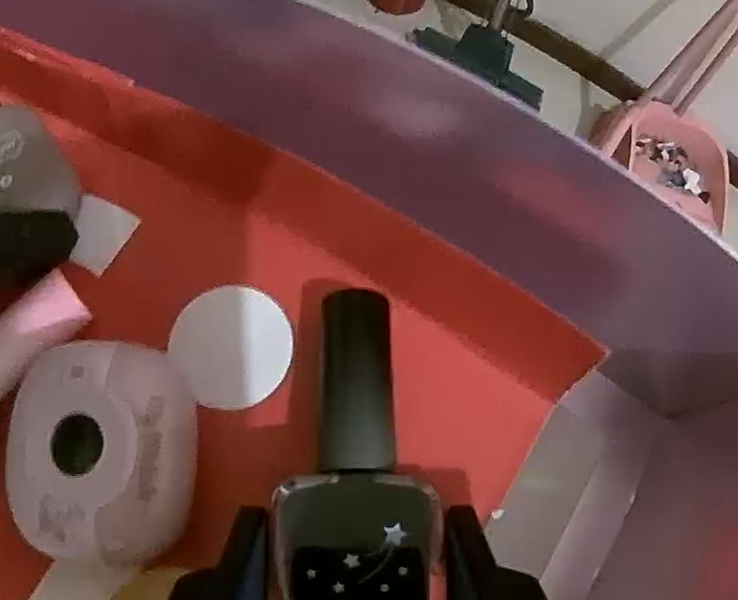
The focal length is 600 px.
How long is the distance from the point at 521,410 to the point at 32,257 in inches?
4.99

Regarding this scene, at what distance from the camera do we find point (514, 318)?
130 mm

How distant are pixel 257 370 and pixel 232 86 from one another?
6.9 cm

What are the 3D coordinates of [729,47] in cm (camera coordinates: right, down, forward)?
(63.3, -46.8, 84.4)

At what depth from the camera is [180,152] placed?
14.9 centimetres

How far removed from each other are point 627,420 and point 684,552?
0.047m

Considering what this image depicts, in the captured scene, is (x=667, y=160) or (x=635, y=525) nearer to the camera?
(x=635, y=525)

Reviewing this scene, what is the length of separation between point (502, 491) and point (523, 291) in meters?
0.048

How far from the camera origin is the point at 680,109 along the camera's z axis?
102.6cm

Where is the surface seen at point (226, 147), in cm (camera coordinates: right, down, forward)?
(-3.5, -3.8, 14.0)

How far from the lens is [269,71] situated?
0.123 metres

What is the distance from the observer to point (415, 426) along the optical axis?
0.455 feet

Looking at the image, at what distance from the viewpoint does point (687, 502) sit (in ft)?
0.382

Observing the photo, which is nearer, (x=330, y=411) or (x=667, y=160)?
(x=330, y=411)

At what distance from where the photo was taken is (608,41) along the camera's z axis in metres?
1.047

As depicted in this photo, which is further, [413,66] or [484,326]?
[484,326]

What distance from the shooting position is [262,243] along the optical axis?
15.2 centimetres

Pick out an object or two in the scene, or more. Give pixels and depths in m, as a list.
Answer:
- pink rounded case (103, 468): 0.110 m
- small pink cylinder (18, 338): 0.127 m
- black nail polish bottle (357, 533): 0.103 m
